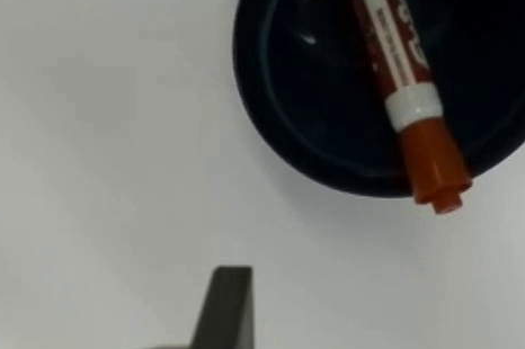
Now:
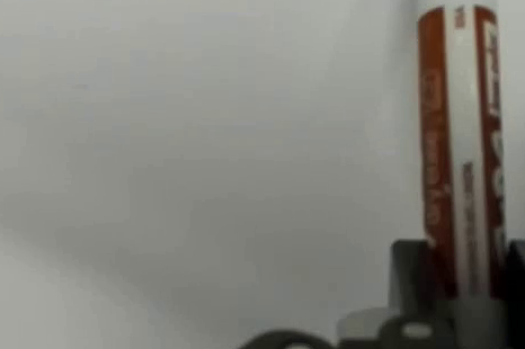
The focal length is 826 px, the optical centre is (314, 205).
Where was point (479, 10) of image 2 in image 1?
out of view
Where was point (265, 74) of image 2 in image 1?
out of view
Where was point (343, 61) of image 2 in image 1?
out of view
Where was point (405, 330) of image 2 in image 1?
on the gripper
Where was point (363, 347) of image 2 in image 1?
on the gripper
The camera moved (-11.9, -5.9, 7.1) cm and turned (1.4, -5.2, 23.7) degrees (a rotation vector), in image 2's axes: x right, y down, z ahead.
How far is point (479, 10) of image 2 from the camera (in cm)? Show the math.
Match in image 1: out of view, so can't triangulate
Depth by eye ≈ 19.0 cm
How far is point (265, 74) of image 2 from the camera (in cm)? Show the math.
Match in image 1: out of view, so can't triangulate
Depth by eye ≈ 20.9 cm
